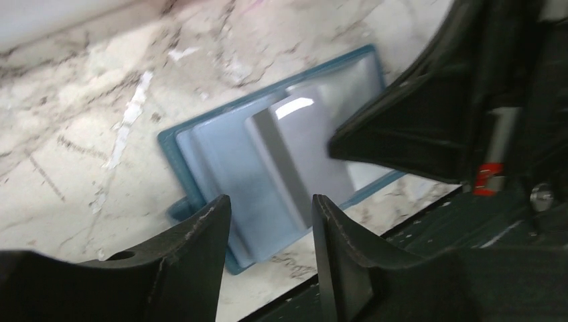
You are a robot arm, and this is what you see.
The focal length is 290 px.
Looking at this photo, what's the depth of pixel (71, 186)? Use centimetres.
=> 15.8 cm
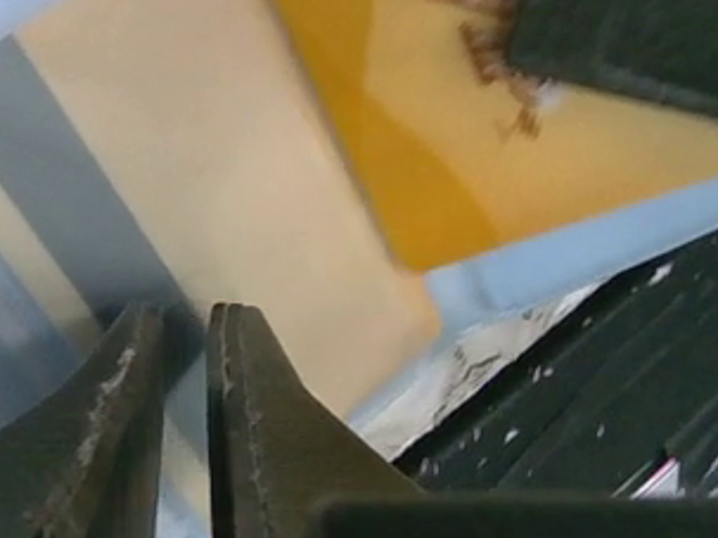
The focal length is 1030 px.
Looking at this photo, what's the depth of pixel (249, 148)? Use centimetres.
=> 15.4 cm
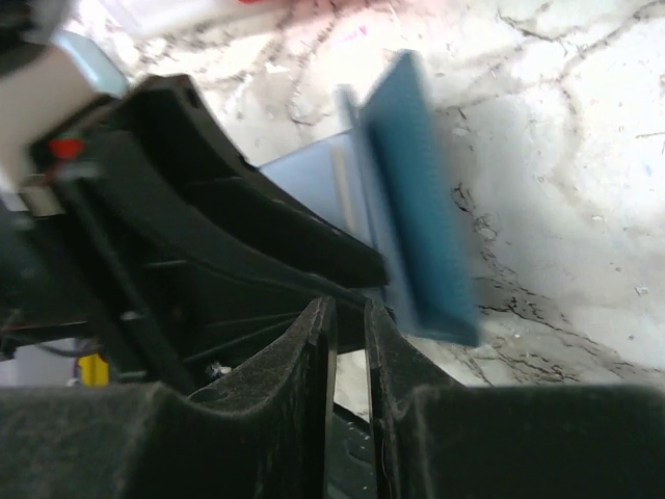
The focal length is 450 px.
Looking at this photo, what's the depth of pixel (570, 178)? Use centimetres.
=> 16.0 cm
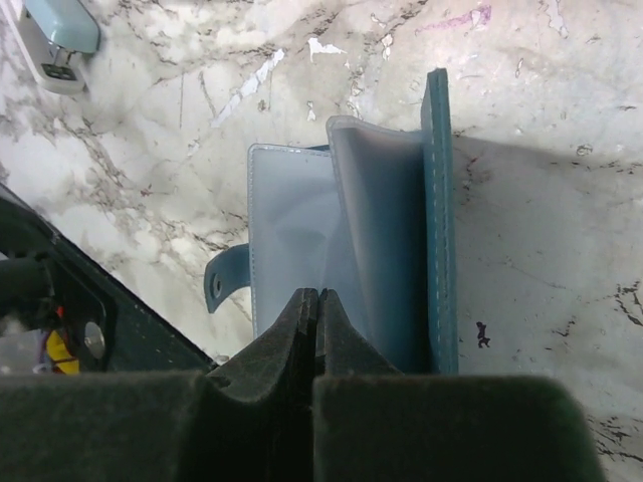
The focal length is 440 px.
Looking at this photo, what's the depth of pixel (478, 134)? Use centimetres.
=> 14.2 cm
